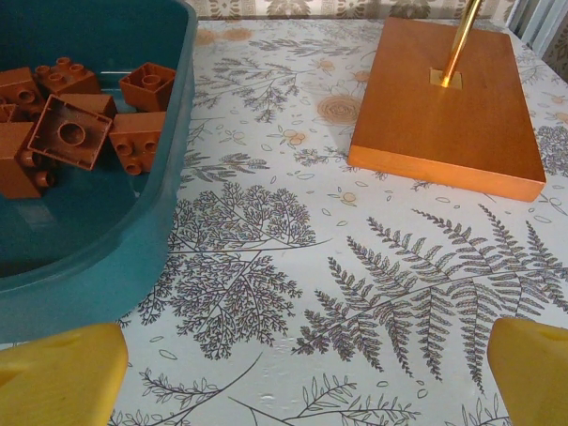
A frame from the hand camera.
Query: How far off is the brown legos at column 80, row 126 from the fingertips in each gripper direction?
[A] right: 12 cm, then down: 2 cm, then forward: 13 cm
[B] left: 12 cm, then down: 2 cm, then forward: 13 cm
[C] left: 12 cm, then up: 2 cm, then forward: 13 cm
[D] right: 12 cm, then up: 2 cm, then forward: 13 cm
Result: C
Query: Which way is the teal tray at column 103, row 266 from the gripper, left or right?
[A] right
[B] left
Result: B
Query: depth from camera for the teal tray at column 103, row 266
[A] 7 cm
[B] 23 cm
[C] 4 cm
[D] 13 cm
Result: D
